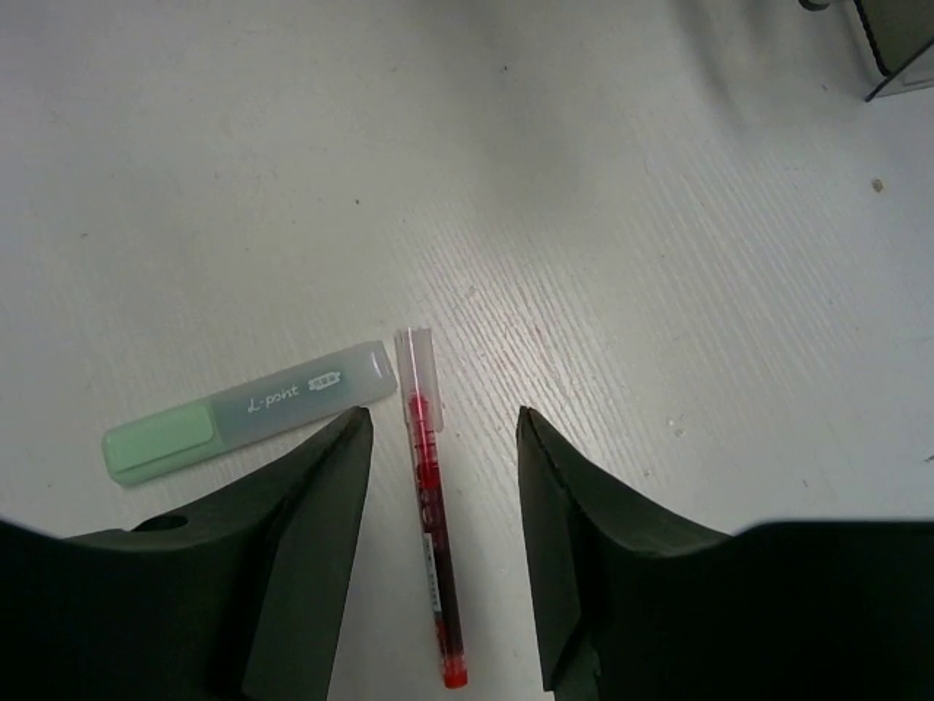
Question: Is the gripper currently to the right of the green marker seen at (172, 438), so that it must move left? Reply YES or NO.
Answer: YES

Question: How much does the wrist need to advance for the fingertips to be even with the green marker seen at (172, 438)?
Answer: 3.7 centimeters

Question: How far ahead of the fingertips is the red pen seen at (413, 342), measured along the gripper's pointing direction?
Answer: 7.9 centimeters

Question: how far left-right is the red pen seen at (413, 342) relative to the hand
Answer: 1.7 centimeters to the left

